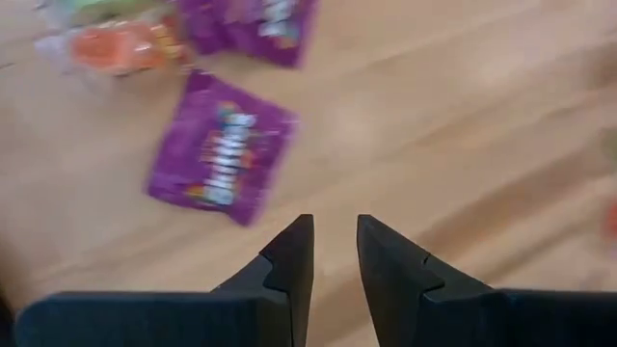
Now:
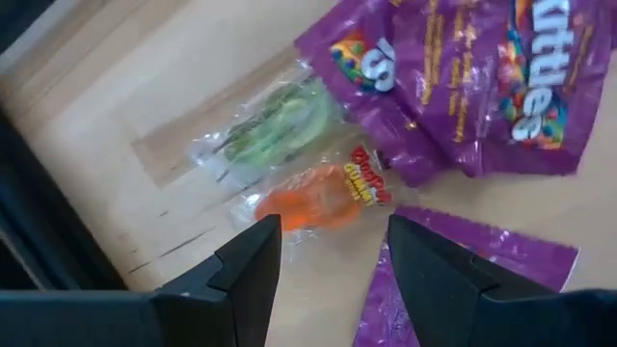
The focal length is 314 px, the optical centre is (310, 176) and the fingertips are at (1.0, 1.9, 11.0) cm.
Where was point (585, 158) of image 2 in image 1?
[306, 60]
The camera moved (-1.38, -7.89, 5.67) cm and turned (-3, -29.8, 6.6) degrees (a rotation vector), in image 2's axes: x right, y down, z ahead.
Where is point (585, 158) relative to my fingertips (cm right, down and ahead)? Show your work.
Same point in image 1: (306, 60)
Lens distortion: small
Without the rotation = (306, 60) rotated by (3, 29.8, -6.6) degrees = (468, 15)
Shift in y = 15 − 158 = -143 px
Pixels from centre = 15 − 176 = -161 px
Depth = (focal length × move down − pixels from centre × move ahead) / shift = (314 × (-7.89) − (-161) × 5.67) / (-143) = (-2477.46 − (-912.87)) / (-143) = -1564.59 / (-143) = 10.9 cm
Right of the camera ≈ 9.7 cm
Down from the camera ≈ -0.6 cm
Offset = (right, down, depth) − fingertips = (9.7, -0.6, 10.9) − (1.0, 1.9, 11.0) = (8.7, -2.5, -0.1) cm
Between the fingers? no
